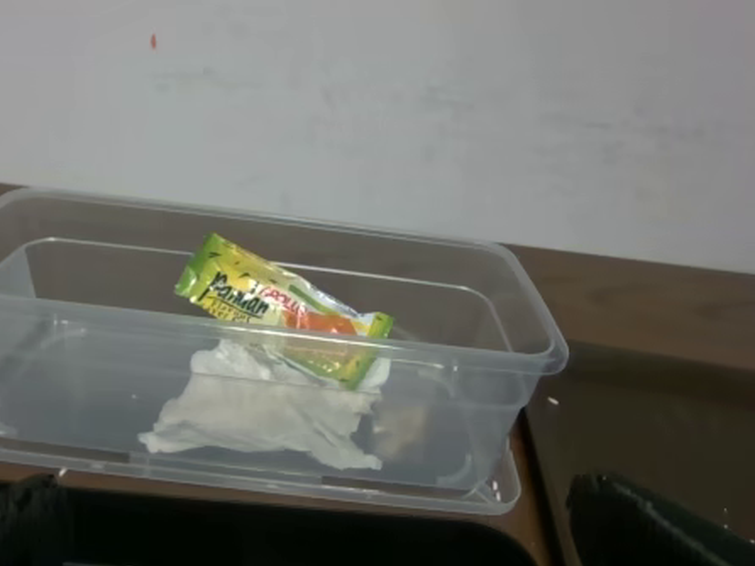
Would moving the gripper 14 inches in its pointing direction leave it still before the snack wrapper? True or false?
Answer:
false
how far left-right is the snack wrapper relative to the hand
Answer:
left by 1.7 inches
